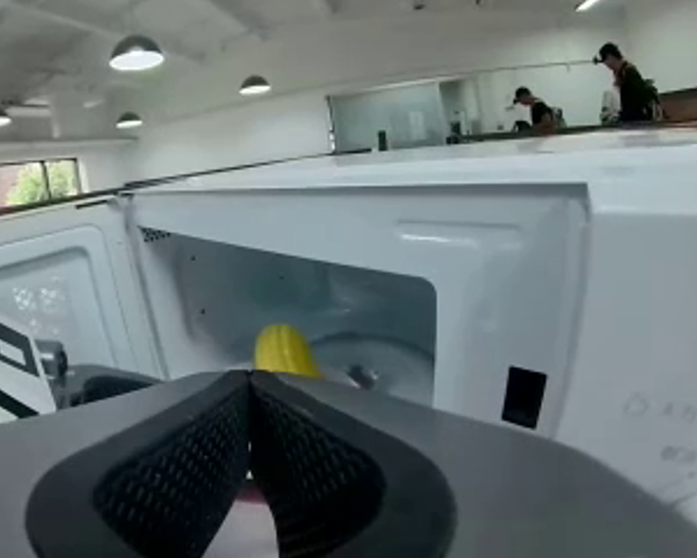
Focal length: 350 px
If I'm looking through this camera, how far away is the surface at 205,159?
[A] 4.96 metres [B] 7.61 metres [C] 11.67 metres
[A] 4.96 metres
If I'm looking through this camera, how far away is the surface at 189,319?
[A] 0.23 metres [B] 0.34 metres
[B] 0.34 metres
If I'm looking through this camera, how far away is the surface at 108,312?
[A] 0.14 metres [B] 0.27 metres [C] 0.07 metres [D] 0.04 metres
[B] 0.27 metres
